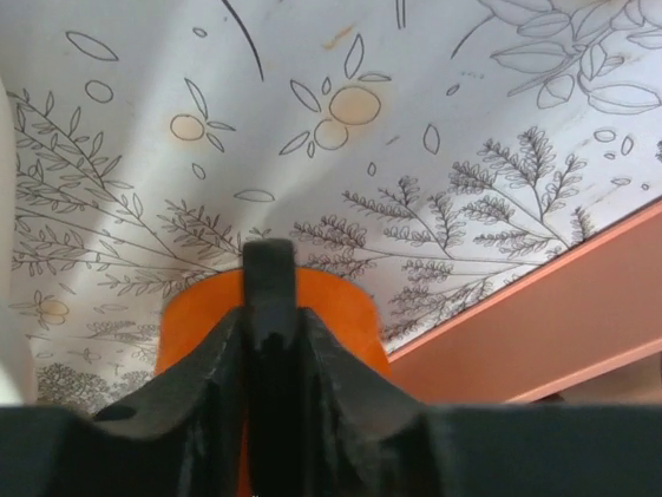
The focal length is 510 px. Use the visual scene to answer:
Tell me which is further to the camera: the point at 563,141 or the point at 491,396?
the point at 491,396

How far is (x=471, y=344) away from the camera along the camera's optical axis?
0.657 ft

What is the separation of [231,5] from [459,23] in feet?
0.163

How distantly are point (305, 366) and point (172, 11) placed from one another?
0.077 metres

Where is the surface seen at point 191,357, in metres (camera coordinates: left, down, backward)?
(0.027, 0.021, -0.098)

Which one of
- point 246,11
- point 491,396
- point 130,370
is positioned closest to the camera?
point 246,11

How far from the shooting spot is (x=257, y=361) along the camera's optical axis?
4.83 inches

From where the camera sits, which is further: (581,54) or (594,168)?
(594,168)

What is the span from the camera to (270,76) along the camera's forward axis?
118 millimetres

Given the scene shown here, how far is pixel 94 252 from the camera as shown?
0.513ft

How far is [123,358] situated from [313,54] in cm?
15.5

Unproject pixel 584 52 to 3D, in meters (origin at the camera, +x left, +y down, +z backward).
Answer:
(-0.058, -0.046, -0.125)

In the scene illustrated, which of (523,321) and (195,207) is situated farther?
(523,321)

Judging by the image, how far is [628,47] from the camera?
0.412 ft

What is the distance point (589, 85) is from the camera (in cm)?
13.2

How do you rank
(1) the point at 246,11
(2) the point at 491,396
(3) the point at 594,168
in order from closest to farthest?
(1) the point at 246,11
(3) the point at 594,168
(2) the point at 491,396

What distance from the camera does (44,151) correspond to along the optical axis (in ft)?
0.411

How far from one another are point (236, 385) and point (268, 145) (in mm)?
68

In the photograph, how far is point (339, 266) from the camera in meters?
0.176

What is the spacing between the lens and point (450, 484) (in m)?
0.031

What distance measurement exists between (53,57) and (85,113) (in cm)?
1.5

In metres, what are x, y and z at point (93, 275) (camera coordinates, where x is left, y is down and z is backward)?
(0.081, 0.009, -0.165)

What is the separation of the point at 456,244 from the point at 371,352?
48 mm
